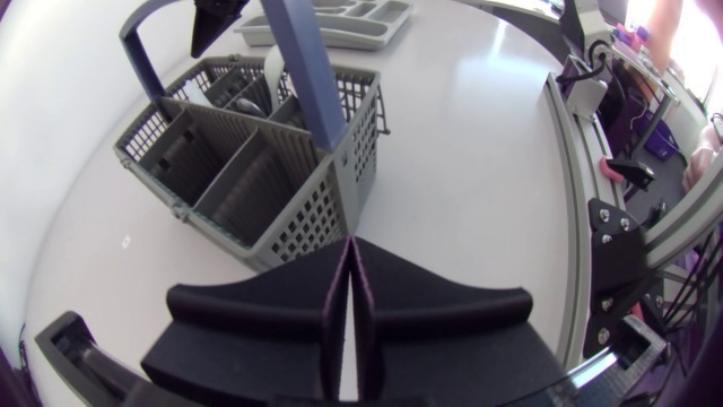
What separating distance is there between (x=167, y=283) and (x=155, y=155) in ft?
0.446

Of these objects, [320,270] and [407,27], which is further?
[407,27]

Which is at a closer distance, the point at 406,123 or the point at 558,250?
the point at 558,250

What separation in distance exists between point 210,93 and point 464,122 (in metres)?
0.307

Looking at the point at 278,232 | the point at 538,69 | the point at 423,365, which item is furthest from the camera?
the point at 538,69

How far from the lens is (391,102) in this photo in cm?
33.3

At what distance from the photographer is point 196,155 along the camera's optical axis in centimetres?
23.3

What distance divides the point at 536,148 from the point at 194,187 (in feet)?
1.367

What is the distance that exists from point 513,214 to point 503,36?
51.4 cm

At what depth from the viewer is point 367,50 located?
1.409 ft

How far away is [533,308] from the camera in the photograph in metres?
0.169

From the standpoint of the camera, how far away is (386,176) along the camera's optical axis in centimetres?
26.4

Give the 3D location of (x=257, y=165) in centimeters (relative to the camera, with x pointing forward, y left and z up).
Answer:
(19.1, 7.3, 1.5)

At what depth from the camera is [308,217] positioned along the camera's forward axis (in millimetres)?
152

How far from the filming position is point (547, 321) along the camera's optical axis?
6.22 inches

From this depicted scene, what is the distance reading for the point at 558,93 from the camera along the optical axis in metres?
0.281

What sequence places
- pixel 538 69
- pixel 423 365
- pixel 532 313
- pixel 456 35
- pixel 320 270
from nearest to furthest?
pixel 423 365, pixel 320 270, pixel 532 313, pixel 538 69, pixel 456 35

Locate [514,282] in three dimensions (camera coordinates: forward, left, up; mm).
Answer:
(187, -149, -89)

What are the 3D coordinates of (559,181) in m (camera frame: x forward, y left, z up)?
(0.239, -0.257, 0.004)

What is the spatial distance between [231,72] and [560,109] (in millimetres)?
443

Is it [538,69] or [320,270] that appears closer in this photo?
[320,270]

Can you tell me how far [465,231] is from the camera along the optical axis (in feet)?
0.727

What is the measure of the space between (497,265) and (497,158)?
12.9 cm
